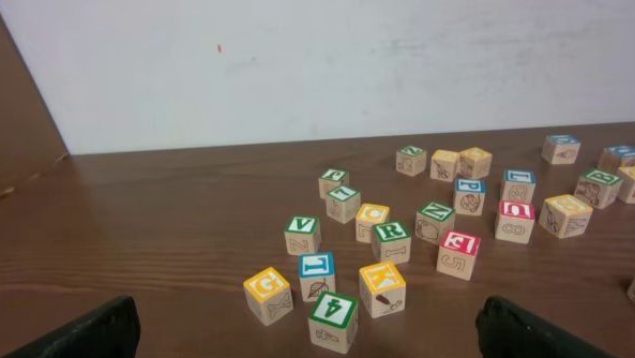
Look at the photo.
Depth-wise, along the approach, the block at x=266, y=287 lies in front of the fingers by 0.153 m.
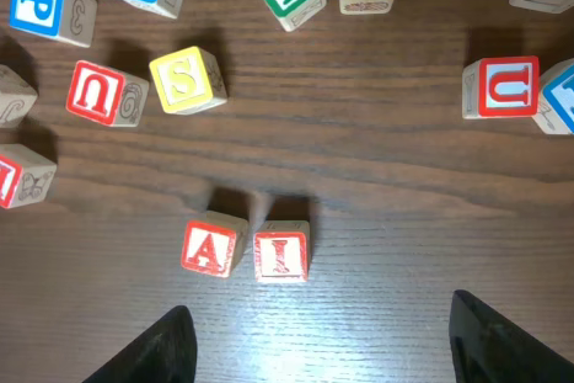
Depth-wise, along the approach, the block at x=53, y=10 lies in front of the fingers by 0.167 m.
